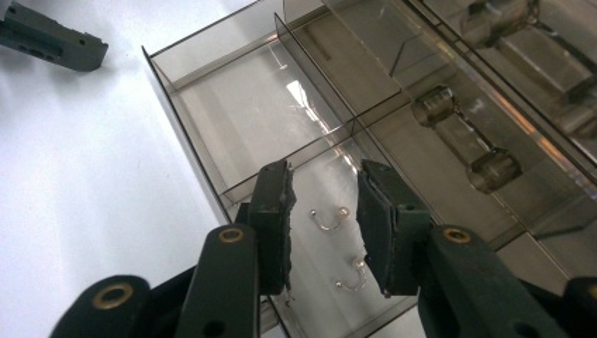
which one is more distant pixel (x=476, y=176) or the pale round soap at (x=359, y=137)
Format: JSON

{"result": null}

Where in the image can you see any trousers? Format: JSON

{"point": null}

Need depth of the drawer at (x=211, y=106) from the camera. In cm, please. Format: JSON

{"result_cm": 16.0}

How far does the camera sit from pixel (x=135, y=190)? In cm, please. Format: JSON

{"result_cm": 14.6}

